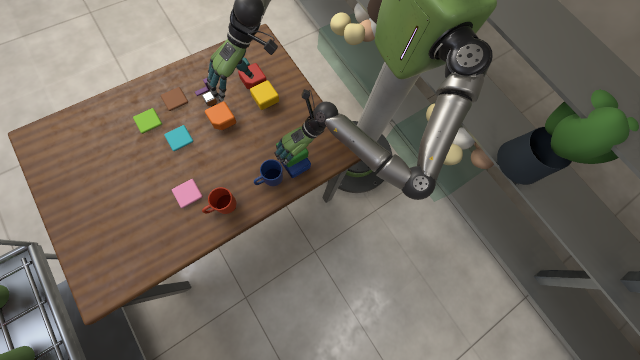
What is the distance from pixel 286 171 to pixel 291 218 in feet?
2.631

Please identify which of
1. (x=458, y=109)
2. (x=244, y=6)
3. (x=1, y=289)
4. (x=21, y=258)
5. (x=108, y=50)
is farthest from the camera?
(x=108, y=50)

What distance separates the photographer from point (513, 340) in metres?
1.722

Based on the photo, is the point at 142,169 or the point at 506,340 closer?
the point at 142,169

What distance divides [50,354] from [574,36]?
2289 millimetres

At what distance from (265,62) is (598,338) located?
243.2 cm

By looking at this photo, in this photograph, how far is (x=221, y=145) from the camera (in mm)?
1095

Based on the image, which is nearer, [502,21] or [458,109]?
[458,109]

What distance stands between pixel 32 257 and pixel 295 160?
107.7 cm

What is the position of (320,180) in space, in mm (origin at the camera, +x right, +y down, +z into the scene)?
(2, 2, 1086)

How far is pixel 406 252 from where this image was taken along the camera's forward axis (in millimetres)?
1829

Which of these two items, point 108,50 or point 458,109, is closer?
point 458,109

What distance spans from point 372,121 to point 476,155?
2.107 ft

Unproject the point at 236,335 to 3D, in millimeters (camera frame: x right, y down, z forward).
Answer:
(-486, 904, 1604)

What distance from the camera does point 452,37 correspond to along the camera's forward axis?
2.379 feet

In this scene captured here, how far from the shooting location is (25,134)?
1.042 m

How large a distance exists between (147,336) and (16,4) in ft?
8.875

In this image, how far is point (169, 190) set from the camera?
1025mm

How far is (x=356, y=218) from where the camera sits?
1.868 m

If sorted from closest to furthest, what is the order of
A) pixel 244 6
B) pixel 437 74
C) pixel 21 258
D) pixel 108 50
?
pixel 244 6 < pixel 21 258 < pixel 437 74 < pixel 108 50

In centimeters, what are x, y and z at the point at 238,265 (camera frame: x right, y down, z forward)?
(-50.8, 53.2, 171.7)

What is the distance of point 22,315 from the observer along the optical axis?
1016 millimetres

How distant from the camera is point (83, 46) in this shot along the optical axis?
2084 millimetres
